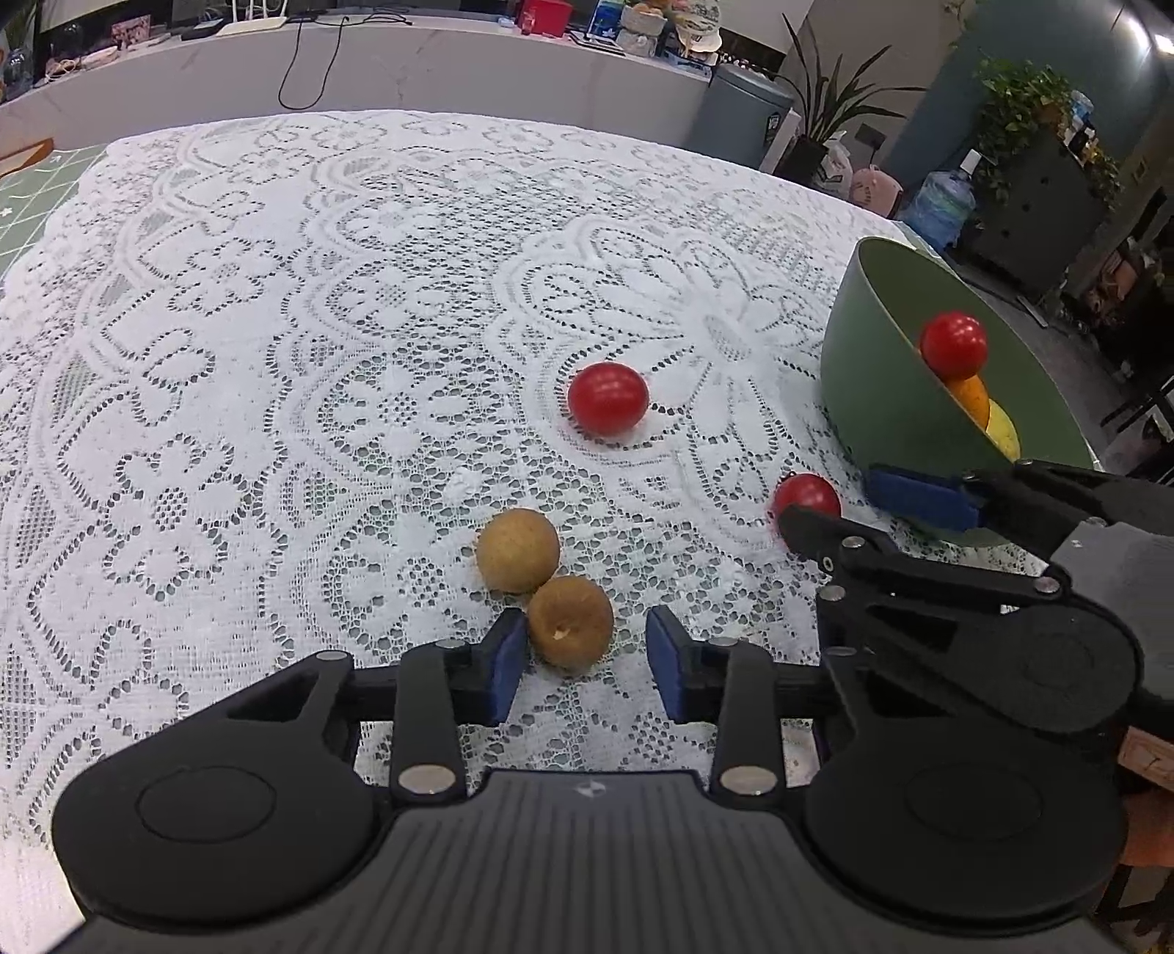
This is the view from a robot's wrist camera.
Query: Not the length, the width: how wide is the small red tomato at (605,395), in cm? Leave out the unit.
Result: 3.3
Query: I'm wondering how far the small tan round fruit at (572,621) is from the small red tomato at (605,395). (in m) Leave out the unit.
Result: 0.094
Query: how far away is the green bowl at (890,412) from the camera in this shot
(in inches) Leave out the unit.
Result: 8.6
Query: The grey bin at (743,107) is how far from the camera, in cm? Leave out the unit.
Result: 126.7
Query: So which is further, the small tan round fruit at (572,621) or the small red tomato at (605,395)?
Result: small red tomato
